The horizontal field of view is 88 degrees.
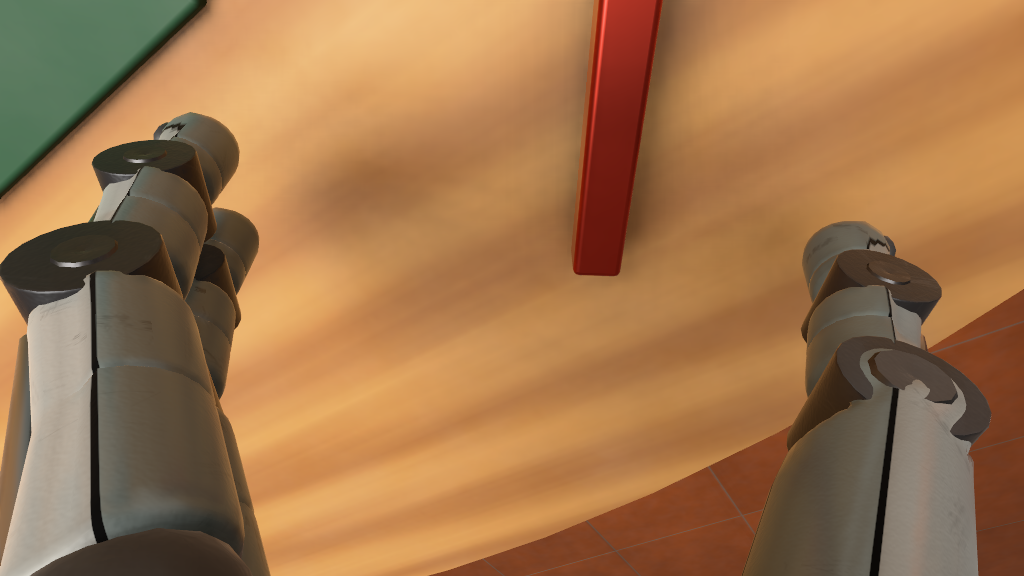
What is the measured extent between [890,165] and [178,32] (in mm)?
202

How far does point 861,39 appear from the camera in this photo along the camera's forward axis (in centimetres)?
13.7

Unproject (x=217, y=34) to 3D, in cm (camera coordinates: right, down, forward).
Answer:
(-7.8, -6.7, 14.2)

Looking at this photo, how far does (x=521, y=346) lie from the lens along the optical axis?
0.662ft

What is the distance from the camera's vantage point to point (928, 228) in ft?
0.547

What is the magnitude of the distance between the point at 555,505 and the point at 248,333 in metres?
0.161

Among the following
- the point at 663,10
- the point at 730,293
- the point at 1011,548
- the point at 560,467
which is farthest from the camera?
the point at 1011,548

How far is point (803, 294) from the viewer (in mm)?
183

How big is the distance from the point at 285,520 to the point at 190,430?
10.45 inches

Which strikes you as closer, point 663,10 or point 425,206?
point 663,10

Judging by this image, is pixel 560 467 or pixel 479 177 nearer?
pixel 479 177

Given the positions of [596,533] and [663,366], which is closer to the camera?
[663,366]

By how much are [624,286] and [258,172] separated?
0.123 meters

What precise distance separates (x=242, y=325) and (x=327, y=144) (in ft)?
0.279

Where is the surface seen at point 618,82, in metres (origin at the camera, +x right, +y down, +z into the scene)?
(0.025, -0.048, 0.125)

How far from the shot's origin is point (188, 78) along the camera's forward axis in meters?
0.149

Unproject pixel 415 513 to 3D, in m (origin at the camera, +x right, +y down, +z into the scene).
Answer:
(-0.049, 0.114, 0.270)

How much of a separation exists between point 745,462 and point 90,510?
157.0 cm

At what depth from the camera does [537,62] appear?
0.143 meters

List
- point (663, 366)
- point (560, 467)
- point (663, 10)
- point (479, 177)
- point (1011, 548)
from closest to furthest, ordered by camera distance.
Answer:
1. point (663, 10)
2. point (479, 177)
3. point (663, 366)
4. point (560, 467)
5. point (1011, 548)

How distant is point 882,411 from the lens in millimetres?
71

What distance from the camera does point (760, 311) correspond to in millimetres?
188

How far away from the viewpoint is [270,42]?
0.143 meters
